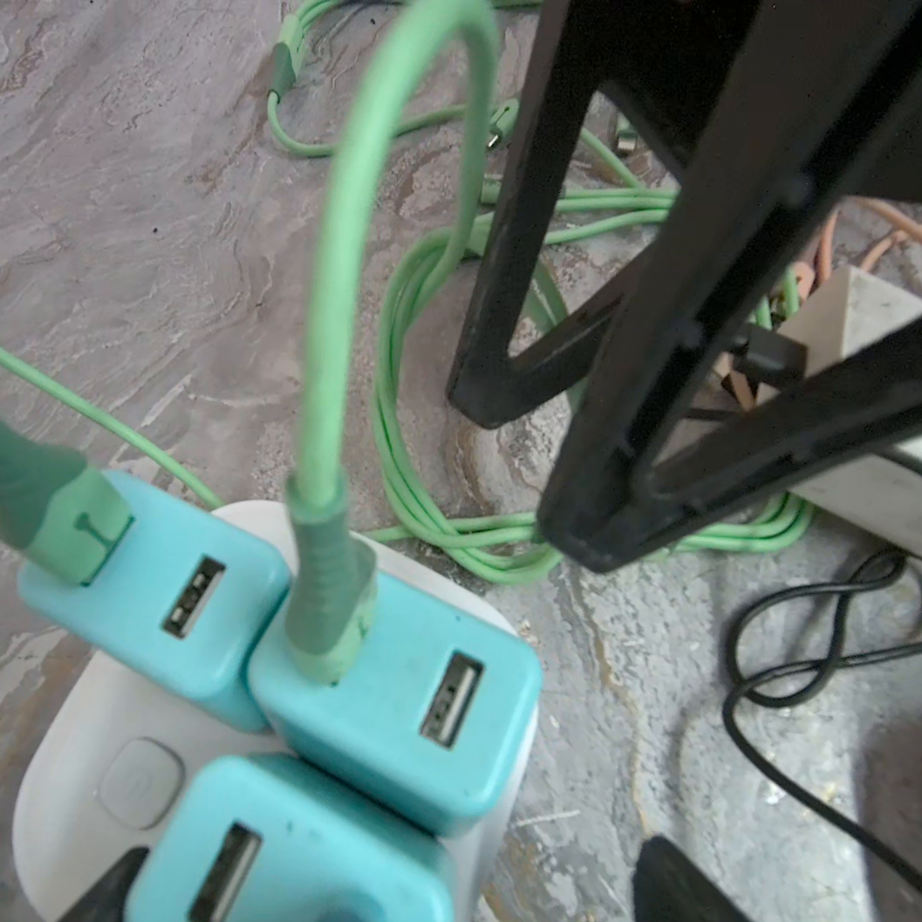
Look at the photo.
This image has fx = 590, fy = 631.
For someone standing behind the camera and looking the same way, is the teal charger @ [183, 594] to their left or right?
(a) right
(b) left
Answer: b
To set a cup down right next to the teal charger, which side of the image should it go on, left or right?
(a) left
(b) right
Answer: a
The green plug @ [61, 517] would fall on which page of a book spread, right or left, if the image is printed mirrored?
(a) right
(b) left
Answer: a
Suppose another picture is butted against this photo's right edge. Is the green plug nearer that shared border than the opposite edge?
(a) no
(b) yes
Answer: a
